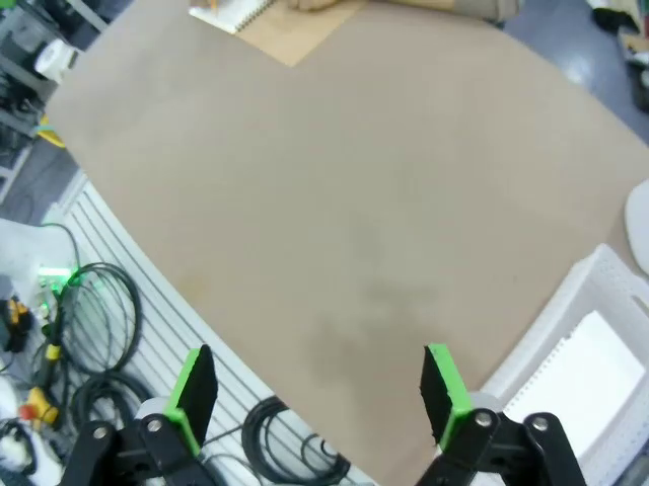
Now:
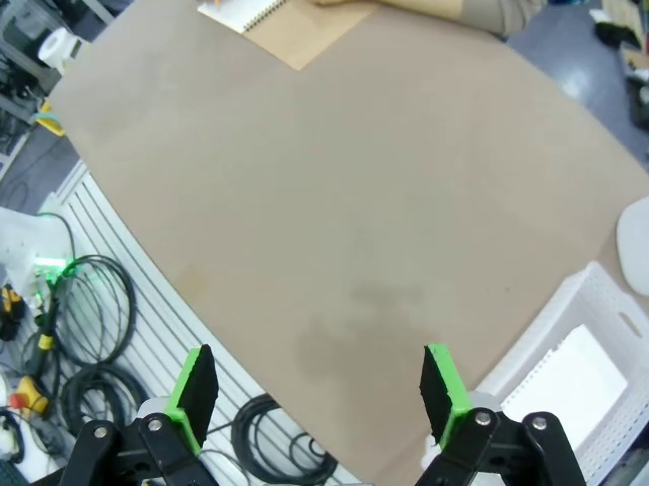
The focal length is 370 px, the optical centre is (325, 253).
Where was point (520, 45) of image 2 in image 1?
[519, 32]
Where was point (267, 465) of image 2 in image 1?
[279, 467]
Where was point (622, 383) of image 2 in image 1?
[638, 370]
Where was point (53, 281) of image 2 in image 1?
[58, 291]
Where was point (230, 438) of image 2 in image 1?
[241, 442]
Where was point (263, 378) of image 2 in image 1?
[270, 380]
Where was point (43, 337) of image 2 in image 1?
[50, 347]
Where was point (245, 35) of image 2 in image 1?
[237, 36]
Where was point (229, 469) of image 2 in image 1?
[241, 472]
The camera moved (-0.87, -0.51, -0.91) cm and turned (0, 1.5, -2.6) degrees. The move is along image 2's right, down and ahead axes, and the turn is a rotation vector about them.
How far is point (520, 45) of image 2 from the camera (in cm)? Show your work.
In image 1: (519, 32)
Lens distortion: too large to triangulate
Depth by eye ≈ 135.8 cm
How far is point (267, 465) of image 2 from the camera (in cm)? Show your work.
In image 1: (279, 467)
Lens distortion: too large to triangulate
Depth by eye ≈ 55.5 cm
